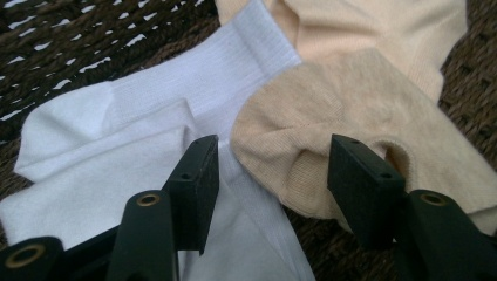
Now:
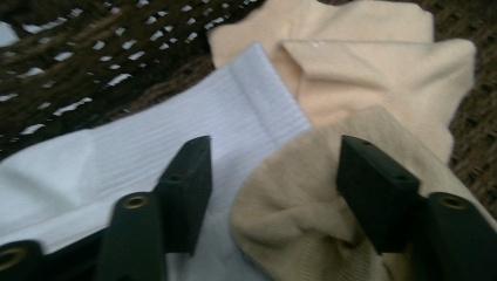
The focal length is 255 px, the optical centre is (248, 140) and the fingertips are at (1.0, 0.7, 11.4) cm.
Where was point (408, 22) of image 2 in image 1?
out of view
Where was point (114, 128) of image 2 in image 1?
[132, 79]
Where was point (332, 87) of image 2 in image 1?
[327, 34]
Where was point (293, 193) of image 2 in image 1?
[291, 116]
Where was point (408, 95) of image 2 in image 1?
[400, 39]
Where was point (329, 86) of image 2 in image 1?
[325, 33]
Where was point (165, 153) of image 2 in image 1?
[176, 100]
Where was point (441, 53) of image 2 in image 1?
out of view
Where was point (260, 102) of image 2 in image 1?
[261, 50]
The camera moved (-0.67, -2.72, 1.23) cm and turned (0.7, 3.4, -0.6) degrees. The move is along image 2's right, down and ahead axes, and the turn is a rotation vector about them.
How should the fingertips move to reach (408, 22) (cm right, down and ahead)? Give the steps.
Match in image 1: out of view, so can't triangulate
Depth ≈ 13.6 cm
Right of the camera = (x − centre x) × depth ÷ focal length = (408 − 248) × 13.6 ÷ 255 = 8.5 cm
Down from the camera = (y − centre y) × depth ÷ focal length = (22 − 140) × 13.6 ÷ 255 = -6.3 cm
Offset = (right, down, depth) − fingertips = (8.5, -6.3, 13.6) − (1.0, 0.7, 11.4) = (7.5, -7.0, 2.2) cm
Between the fingers? no
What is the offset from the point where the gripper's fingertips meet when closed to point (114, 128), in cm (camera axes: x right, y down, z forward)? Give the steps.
Match in image 1: (132, 79)
Lens distortion: small
With the camera's turn undone = (132, 79) rotated by (-0.7, -3.4, 0.6) degrees = (114, 79)
Shift in y = 79 − 128 = -49 px
Pixels from centre = 79 − 140 = -61 px
Depth = (focal length × move down − pixels from centre × move ahead) ÷ shift = (255 × (-2.72) − (-61) × 1.23) ÷ (-49) = (-693.6 − (-75.03)) ÷ (-49) = -618.57 ÷ (-49) = 12.6 cm
Right of the camera = (x − centre x) × depth ÷ focal length = (114 − 248) × 12.6 ÷ 255 = -6.6 cm
Down from the camera = (y − centre y) × depth ÷ focal length = (128 − 140) × 12.6 ÷ 255 = -0.6 cm
Offset = (right, down, depth) − fingertips = (-6.6, -0.6, 12.6) − (1.0, 0.7, 11.4) = (-7.6, -1.3, 1.2) cm
Between the fingers? no
